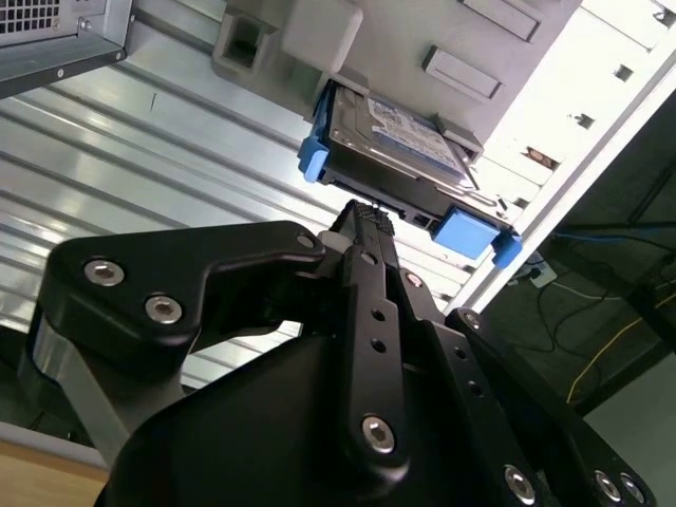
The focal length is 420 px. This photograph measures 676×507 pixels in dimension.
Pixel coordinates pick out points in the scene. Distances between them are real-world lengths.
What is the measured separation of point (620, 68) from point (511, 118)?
0.270 feet

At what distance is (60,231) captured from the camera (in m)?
0.402

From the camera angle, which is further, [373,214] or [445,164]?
[445,164]

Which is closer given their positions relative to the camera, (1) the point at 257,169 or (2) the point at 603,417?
(1) the point at 257,169

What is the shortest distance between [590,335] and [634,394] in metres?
0.329

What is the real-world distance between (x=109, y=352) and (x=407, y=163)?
0.165m

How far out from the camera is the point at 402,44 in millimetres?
295

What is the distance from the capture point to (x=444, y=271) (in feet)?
1.354

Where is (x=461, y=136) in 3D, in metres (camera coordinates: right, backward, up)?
(0.089, -0.296, 0.081)

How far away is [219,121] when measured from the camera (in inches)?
13.38

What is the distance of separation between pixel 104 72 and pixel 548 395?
0.364 meters

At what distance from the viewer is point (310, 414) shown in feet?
0.232

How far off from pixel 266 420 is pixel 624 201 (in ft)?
4.660

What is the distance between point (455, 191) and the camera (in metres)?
0.204

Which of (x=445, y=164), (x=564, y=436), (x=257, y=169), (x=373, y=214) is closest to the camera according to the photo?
(x=564, y=436)

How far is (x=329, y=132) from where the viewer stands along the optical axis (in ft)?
0.627

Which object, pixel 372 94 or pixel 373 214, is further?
pixel 372 94

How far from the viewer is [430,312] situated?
11.4 cm

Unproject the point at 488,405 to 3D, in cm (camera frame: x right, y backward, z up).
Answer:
(2.9, -8.0, -3.0)

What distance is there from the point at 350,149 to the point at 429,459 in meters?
0.142

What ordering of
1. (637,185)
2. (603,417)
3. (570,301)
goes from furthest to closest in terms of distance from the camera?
1. (603,417)
2. (570,301)
3. (637,185)

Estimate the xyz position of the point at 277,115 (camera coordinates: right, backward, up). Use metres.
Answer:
(-0.047, -0.335, 0.109)

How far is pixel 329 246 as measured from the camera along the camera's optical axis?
0.421 feet
